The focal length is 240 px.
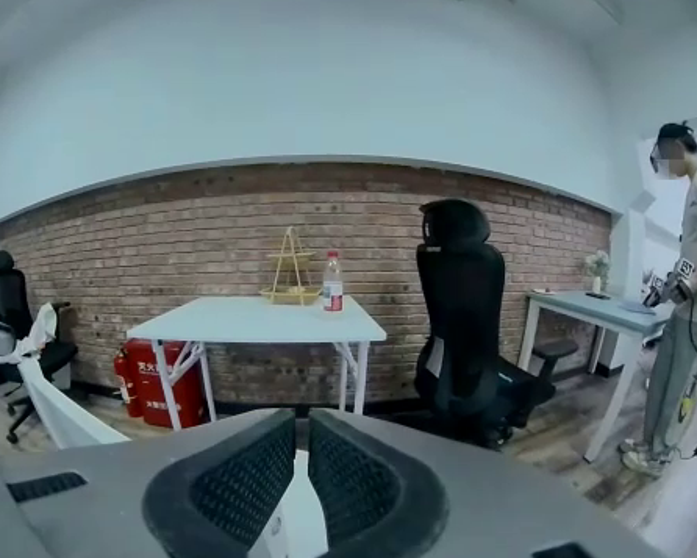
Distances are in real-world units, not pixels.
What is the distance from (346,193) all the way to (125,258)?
1.316m

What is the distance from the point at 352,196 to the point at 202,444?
4.069 ft

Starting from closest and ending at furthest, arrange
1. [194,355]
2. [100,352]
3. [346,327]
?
[346,327], [194,355], [100,352]

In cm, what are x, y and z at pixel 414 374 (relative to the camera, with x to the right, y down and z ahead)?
(41.0, 55.9, 136.9)

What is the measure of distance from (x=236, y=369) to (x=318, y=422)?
1327 mm

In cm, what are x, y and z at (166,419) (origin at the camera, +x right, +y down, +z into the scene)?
(-98.2, 79.4, 94.0)

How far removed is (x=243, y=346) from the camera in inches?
46.28

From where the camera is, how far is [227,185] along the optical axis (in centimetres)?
108.2

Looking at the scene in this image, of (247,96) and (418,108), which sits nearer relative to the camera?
(247,96)

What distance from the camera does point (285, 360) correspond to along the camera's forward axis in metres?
1.223

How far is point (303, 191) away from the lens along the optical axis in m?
1.156

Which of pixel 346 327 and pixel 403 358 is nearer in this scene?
pixel 346 327

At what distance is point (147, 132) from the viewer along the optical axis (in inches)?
33.21

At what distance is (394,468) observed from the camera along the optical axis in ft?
0.197

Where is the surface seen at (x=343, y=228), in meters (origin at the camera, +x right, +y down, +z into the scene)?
(-0.024, -0.255, 1.208)

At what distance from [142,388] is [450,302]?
155.0cm

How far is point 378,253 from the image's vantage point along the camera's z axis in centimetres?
125.3

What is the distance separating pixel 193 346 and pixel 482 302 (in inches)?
46.65

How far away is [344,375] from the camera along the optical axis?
3.725 ft

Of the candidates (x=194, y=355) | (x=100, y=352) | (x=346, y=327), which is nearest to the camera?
(x=346, y=327)

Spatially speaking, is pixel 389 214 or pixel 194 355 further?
pixel 389 214

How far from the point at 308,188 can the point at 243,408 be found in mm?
1313

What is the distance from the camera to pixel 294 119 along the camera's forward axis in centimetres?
98.6
